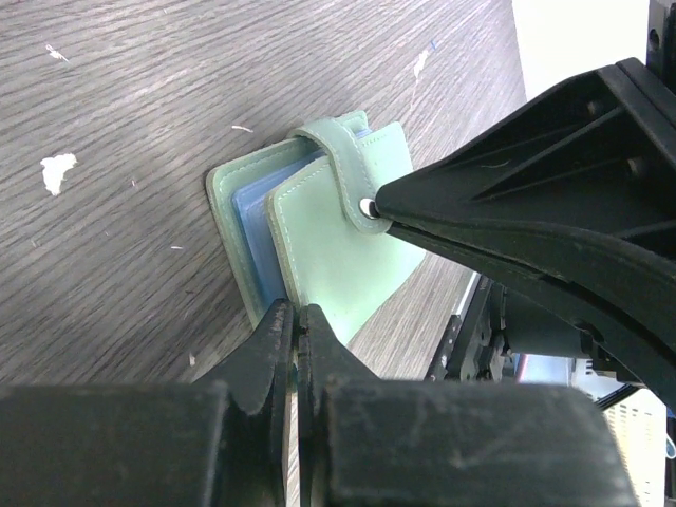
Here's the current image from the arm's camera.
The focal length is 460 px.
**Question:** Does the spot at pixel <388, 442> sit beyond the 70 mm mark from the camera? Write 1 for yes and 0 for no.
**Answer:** 0

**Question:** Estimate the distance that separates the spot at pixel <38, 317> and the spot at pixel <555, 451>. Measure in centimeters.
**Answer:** 10.3

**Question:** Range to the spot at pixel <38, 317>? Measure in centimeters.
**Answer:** 9.5

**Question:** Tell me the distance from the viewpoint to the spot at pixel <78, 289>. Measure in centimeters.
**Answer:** 10.3

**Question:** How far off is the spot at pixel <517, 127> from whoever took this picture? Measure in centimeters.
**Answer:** 15.3

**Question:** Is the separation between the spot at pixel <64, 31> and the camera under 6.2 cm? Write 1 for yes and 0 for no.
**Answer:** 0

